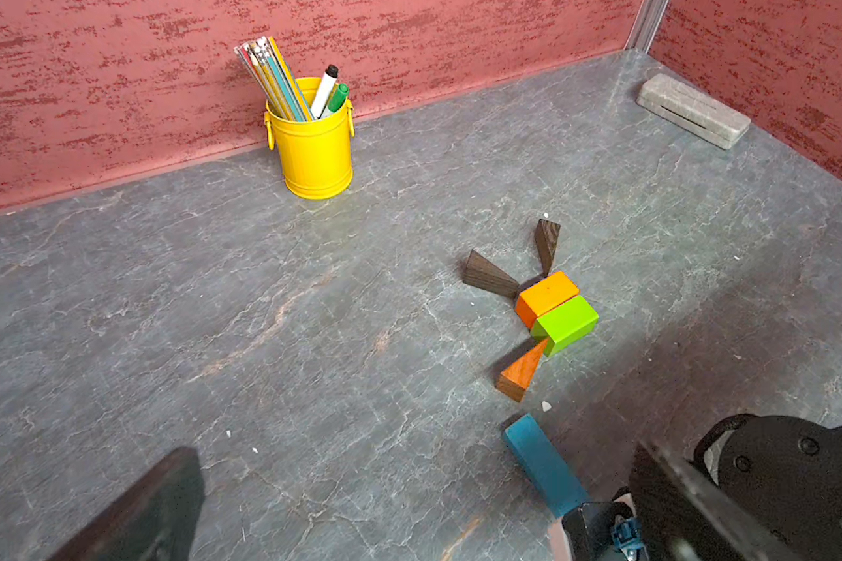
the orange block near [554, 289] approach-axis distance ahead of gripper = 323 mm
the orange block near [554, 289] sideways correction = 146 mm right
